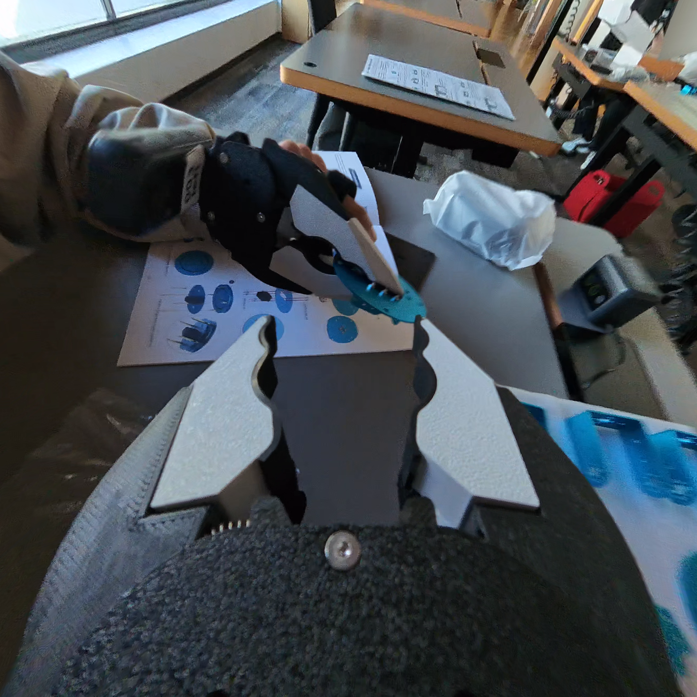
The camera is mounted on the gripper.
<question>Compute the depth of the white plastic bag @ (490, 215) in camera coordinates. (in centimeters) Use a full sentence.</question>
<answer>The scene depth at the white plastic bag @ (490, 215) is 39.5cm.</answer>
<question>Between the paper @ (437, 83) and the white plastic bag @ (490, 215), how far is it? (in centimeters) Use a full sentence.</question>
<answer>The estimated distance from the paper @ (437, 83) to the white plastic bag @ (490, 215) is 77.6cm.</answer>
<question>how far past the grey table @ (490, 309) is the paper @ (437, 83), depth-wise
(in centimeters) Use a full sentence.</question>
<answer>Along the optical axis, the paper @ (437, 83) is offset behind the grey table @ (490, 309) by 50.4cm.</answer>
<question>Is the surface at (674, 276) less than 100cm out from the lens? (yes/no)</question>
<answer>no</answer>
